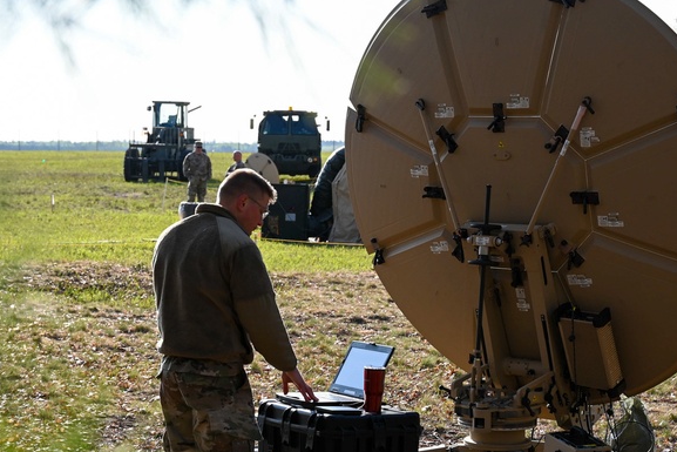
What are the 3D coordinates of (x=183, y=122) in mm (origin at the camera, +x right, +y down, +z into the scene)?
(-304, -203, 2160)

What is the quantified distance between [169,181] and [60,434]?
30.2 metres

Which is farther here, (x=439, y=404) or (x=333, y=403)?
(x=439, y=404)

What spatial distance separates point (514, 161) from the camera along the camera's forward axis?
621cm

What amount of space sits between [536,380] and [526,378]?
14.0 inches

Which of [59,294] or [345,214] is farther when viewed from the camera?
[345,214]

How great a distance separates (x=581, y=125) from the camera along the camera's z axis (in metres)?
5.87

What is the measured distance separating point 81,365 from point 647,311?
13.9ft

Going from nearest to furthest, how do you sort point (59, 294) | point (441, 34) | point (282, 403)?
1. point (59, 294)
2. point (282, 403)
3. point (441, 34)

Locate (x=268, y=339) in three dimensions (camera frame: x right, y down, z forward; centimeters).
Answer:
(-32, 52, 507)

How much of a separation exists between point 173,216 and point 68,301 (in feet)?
51.6

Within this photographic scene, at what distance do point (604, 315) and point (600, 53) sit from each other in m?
1.44

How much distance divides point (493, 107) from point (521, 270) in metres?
0.94

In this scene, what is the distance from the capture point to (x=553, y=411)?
6354 mm

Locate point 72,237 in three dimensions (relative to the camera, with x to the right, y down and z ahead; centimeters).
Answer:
(-53, 2, 221)

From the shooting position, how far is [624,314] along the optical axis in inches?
240

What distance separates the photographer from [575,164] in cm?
595

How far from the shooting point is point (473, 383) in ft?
21.1

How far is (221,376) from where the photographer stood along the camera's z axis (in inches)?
203

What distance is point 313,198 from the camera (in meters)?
22.3

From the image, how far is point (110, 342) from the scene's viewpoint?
361 inches

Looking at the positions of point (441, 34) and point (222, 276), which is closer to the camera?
point (222, 276)

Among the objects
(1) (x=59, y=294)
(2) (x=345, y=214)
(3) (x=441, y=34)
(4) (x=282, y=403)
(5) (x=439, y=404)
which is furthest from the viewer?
(2) (x=345, y=214)
